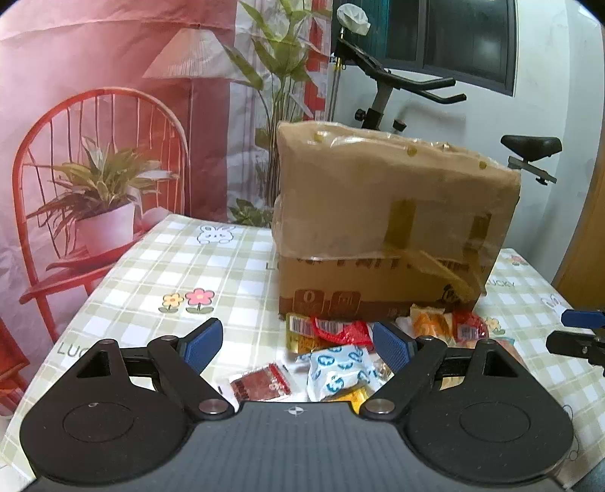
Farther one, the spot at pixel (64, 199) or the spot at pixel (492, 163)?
The spot at pixel (64, 199).

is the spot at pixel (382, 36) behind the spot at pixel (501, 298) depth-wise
Yes

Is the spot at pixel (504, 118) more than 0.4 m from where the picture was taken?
Yes

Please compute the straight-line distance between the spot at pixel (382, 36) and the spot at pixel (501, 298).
They're about 1.505 m apart.

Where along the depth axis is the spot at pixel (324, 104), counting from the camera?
I'd say 0.834 m.

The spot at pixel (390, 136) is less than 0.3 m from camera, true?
Yes

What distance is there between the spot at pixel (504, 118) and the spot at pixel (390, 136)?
About 1.112 m apart.

